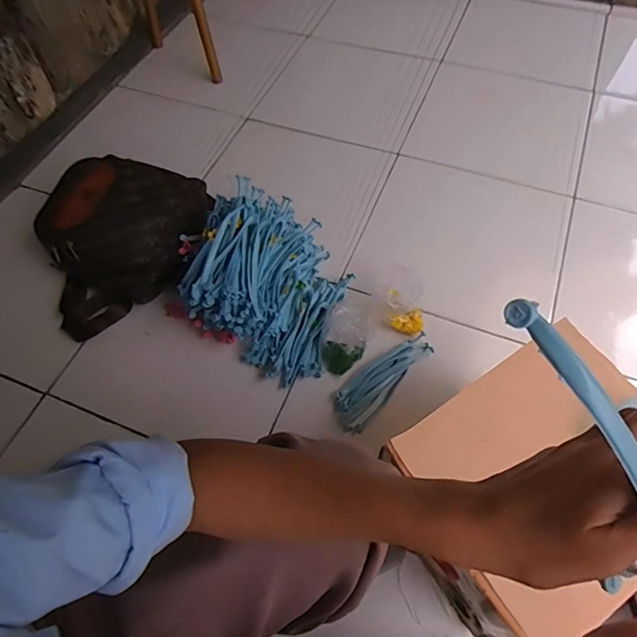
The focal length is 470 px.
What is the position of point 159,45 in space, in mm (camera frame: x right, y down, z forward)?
(-423, -729, 1244)

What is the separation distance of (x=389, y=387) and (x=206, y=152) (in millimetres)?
675

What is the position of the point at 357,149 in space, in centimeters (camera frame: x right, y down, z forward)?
(9.0, -38.7, 106.8)

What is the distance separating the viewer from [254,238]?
2.501 feet

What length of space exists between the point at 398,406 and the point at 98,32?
106.2 cm

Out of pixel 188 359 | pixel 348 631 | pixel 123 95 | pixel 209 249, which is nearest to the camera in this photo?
pixel 348 631

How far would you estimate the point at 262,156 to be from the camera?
1.076 m

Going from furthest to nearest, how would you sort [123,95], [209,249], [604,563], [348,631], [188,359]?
[123,95] > [188,359] > [209,249] > [348,631] > [604,563]

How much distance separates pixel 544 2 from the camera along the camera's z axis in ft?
4.298

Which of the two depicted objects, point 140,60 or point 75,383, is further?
point 140,60

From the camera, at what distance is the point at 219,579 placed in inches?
13.33

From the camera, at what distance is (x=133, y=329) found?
2.737ft

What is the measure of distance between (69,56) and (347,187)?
66.6cm

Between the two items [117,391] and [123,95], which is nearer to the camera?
[117,391]

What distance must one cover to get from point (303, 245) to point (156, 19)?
85.0 centimetres

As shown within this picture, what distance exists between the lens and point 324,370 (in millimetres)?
801

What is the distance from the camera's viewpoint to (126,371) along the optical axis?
0.810m

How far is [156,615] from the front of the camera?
13.86 inches

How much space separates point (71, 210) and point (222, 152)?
38.8 cm

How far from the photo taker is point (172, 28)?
49.43 inches

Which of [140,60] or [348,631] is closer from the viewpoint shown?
[348,631]

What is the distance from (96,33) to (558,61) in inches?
44.39

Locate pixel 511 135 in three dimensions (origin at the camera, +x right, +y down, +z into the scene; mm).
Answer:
(482, -456, 1163)
